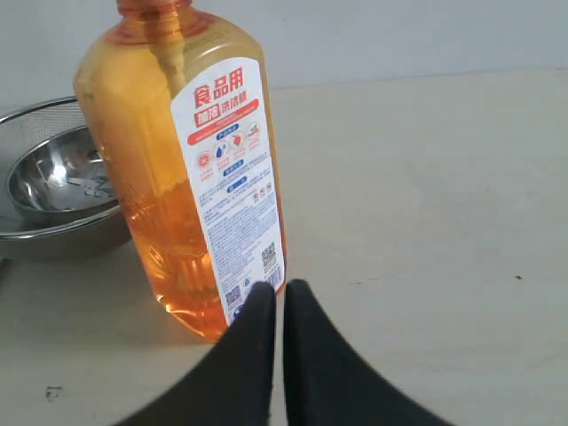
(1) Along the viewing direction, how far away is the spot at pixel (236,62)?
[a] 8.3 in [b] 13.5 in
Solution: [a]
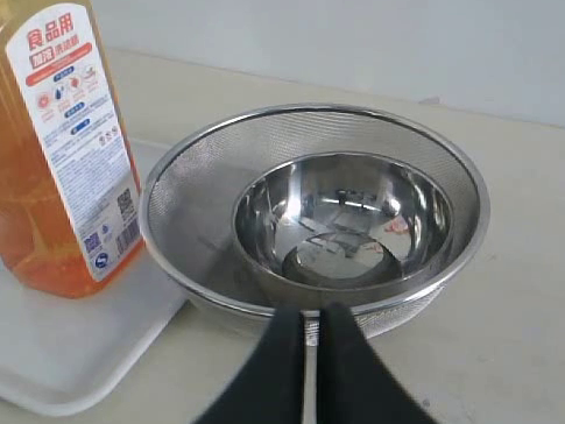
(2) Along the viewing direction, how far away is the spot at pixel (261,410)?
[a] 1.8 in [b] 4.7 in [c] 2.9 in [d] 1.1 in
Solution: [c]
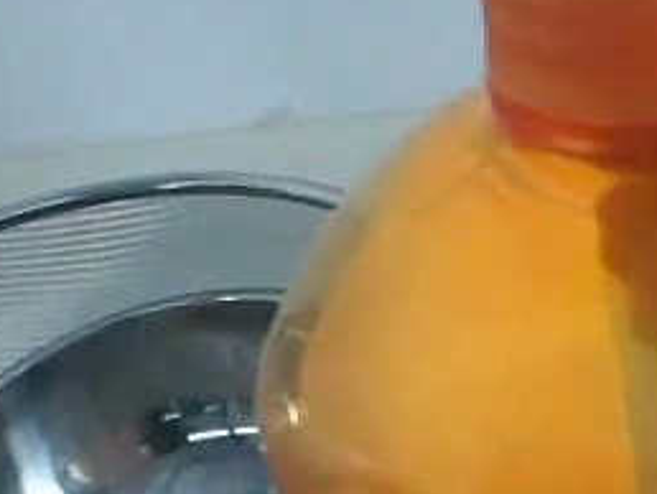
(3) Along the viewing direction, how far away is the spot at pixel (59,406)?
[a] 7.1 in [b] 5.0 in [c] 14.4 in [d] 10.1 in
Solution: [c]
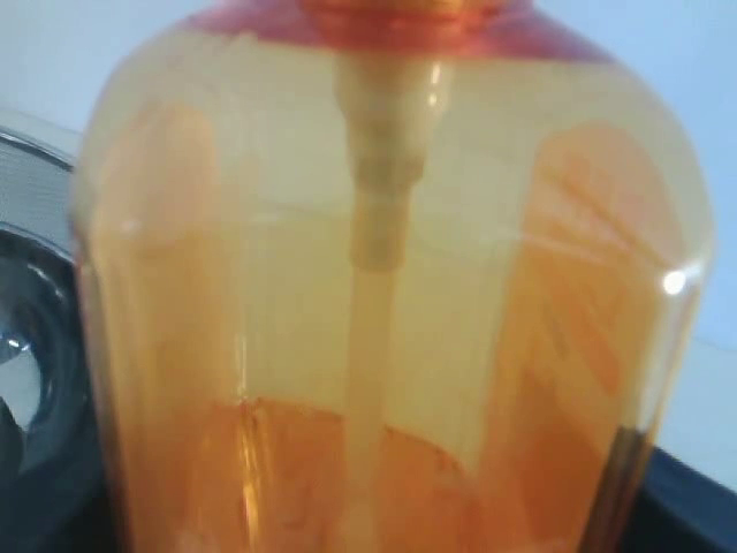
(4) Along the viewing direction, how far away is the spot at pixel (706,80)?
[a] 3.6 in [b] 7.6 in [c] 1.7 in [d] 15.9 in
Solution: [d]
